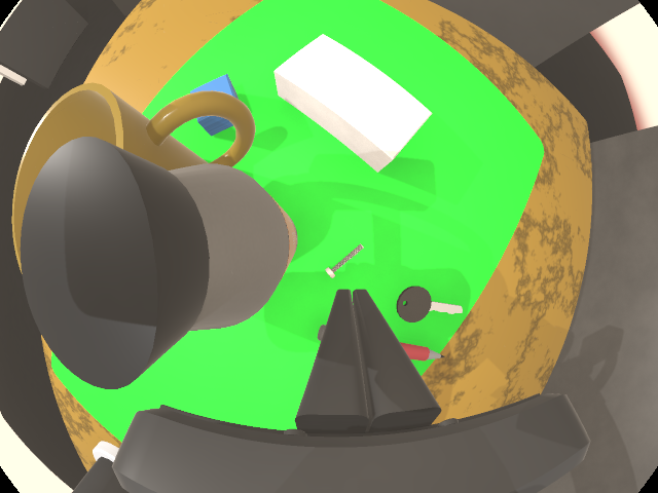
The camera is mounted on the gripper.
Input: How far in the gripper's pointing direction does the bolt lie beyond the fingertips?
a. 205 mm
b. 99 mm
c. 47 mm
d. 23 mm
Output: c.
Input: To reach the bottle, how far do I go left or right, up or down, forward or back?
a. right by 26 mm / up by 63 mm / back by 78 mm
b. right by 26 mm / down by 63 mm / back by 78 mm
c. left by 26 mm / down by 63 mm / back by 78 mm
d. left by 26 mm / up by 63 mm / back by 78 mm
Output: d.
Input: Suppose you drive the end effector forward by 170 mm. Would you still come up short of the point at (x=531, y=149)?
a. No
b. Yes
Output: a.
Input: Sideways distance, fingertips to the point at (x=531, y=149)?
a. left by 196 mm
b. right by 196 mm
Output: b.
